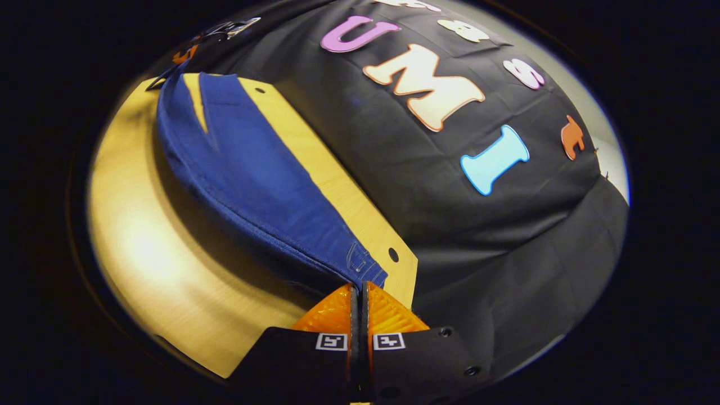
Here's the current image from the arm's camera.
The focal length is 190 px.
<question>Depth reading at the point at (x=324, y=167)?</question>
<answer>Close to 19.8 inches.</answer>
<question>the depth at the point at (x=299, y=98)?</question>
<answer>Approximately 20.5 inches.</answer>
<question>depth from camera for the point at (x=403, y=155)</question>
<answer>That's 20.7 inches.</answer>
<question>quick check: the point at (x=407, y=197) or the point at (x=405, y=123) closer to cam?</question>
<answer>The point at (x=405, y=123) sits closer.</answer>
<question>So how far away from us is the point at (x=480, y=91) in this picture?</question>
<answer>The camera is 13.8 inches from the point at (x=480, y=91).</answer>
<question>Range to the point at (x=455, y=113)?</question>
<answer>Approximately 16.3 inches.</answer>
